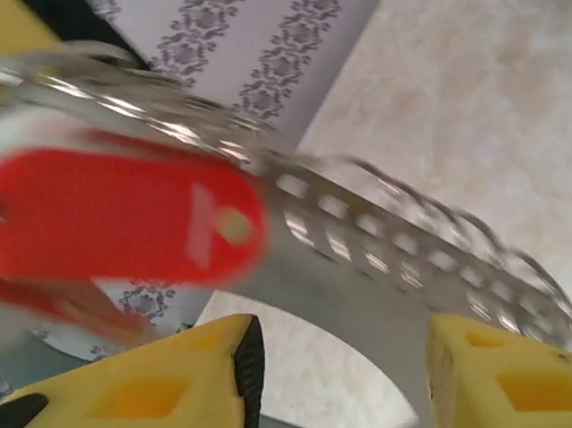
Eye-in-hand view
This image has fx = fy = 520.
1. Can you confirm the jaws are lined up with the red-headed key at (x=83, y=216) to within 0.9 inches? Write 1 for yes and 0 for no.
0
